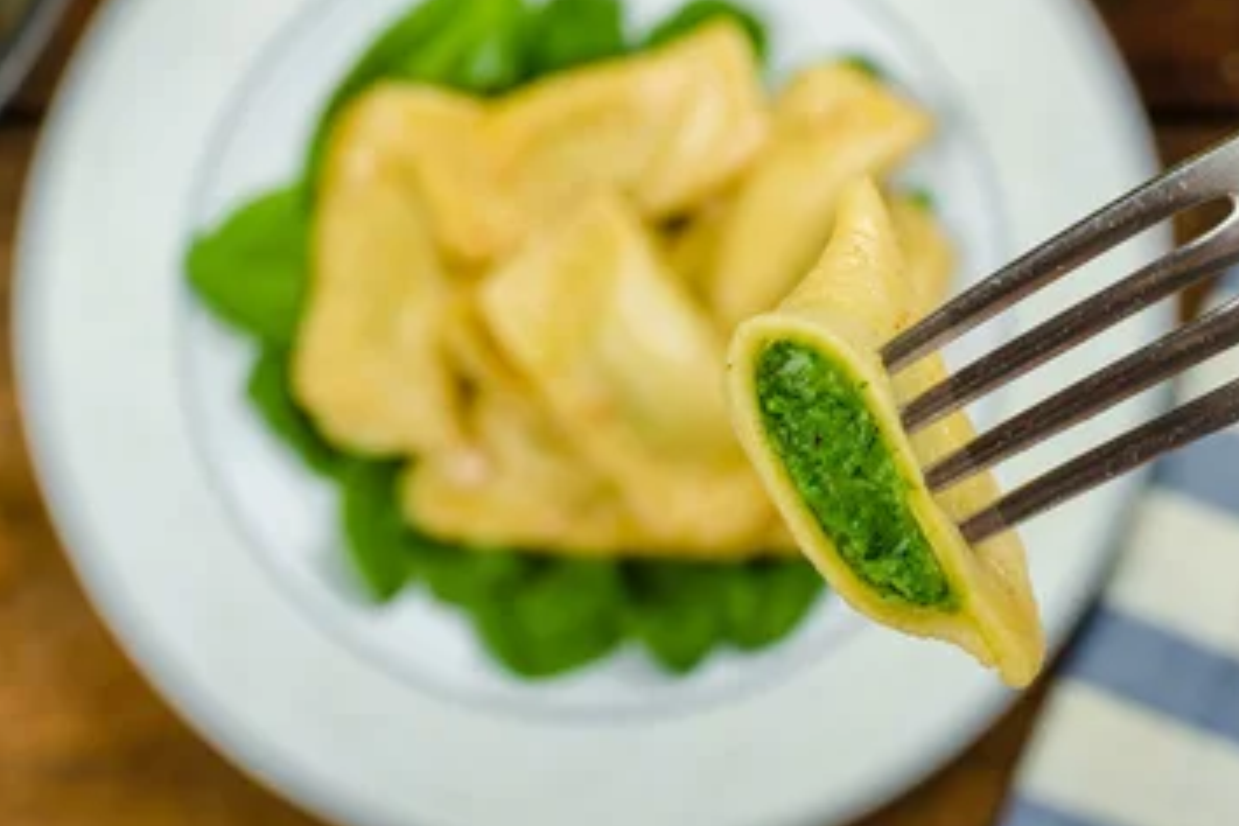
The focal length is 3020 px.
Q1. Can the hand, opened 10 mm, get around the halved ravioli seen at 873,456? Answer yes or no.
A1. no

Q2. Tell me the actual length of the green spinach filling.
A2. 32 mm

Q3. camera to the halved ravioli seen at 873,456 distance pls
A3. 312 mm

